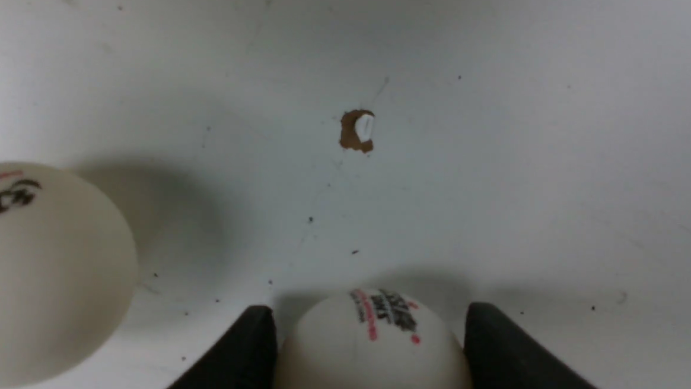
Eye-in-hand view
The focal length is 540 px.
Depth-wise, the spot at pixel 131,116 or the spot at pixel 349,385: which comes first?
spot at pixel 349,385
